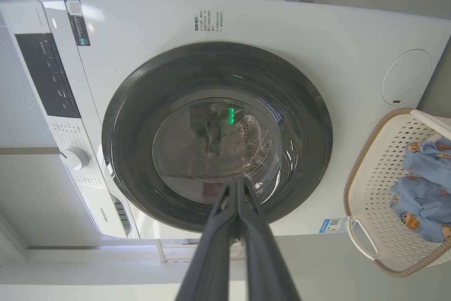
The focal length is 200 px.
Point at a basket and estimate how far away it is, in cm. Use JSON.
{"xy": [406, 253], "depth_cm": 35.7}
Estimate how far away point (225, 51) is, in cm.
28.3
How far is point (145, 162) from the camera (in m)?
0.430
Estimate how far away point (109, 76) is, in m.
0.340
